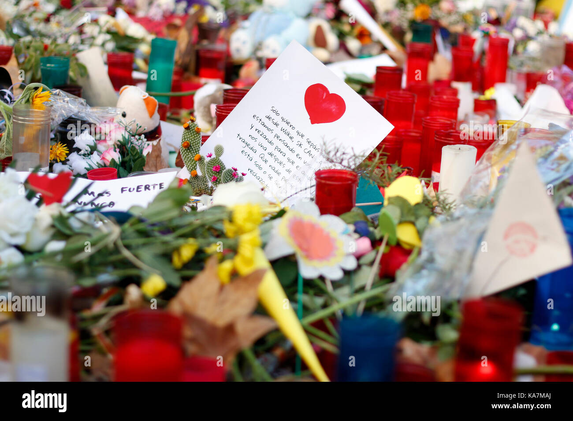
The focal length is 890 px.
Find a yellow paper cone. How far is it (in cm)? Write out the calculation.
Location: (286, 314)
Endpoints: (255, 249), (321, 381)
Span in pixels = √((321 - 255)² + (381 - 249)²) = 148 px
Physical span ≈ 16.1 cm
Distance = focal length × physical span / span in pixels = 890 × 16.1 / 148 = 96.8 cm
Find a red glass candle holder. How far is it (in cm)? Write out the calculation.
Location: (487, 341)
Endpoints: (478, 381), (498, 299)
Span in pixels = √((498 - 478)² + (381 - 299)²) = 84 px
Physical span ≈ 8.4 cm
Distance = focal length × physical span / span in pixels = 890 × 8.4 / 84 = 89.0 cm
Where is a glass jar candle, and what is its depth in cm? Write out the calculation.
Location: (40, 324)
Endpoints: (39, 380), (42, 266)
Span in pixels = √((42 - 39)² + (380 - 266)²) = 114 px
Physical span ≈ 11.0 cm
Distance = focal length × physical span / span in pixels = 890 × 11.0 / 114 = 85.9 cm
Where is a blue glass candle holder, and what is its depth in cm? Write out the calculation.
Location: (367, 348)
Endpoints: (356, 381), (378, 316)
Span in pixels = √((378 - 356)² + (381 - 316)²) = 69 px
Physical span ≈ 6.8 cm
Distance = focal length × physical span / span in pixels = 890 × 6.8 / 69 = 87.7 cm
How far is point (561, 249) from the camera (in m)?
0.943
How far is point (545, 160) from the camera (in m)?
1.129
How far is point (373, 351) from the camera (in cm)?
88.8
